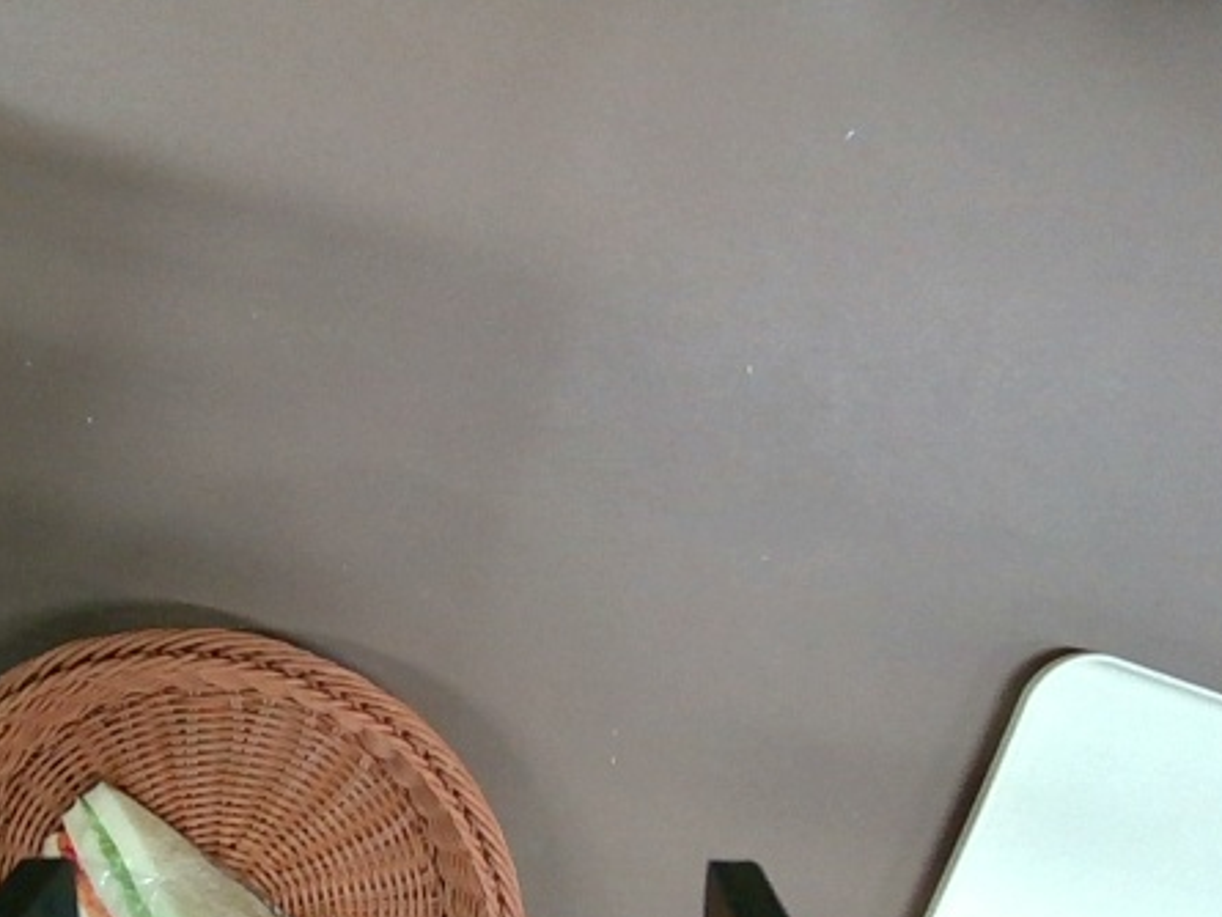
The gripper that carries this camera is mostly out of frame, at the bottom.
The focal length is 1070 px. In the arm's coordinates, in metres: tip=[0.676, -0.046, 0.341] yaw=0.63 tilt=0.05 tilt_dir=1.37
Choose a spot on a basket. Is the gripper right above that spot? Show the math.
Basket: at (391, 808)
Where the gripper would land: (421, 552)
Error right in the picture ≈ -0.017 m
Error up in the picture ≈ -0.121 m
Picture right, in the arm's axes = (cos(yaw), sin(yaw)) = (cos(0.63), sin(0.63)) = (0.808, 0.589)
Picture up, in the arm's axes = (-sin(yaw), cos(yaw)) = (-0.589, 0.808)
Move = error right × picture right + error up × picture up = -0.017 × (0.808, 0.589) + (-0.121) × (-0.589, 0.808) = (0.058, -0.108) m
Goal = tip + move = (0.676, -0.046) + (0.058, -0.108) = (0.734, -0.154) m
Distance to move = √(0.058² + (-0.108)²) = 0.123 m
Lined up (within 0.02 m)? 0.123 ≥ 0.02, so no
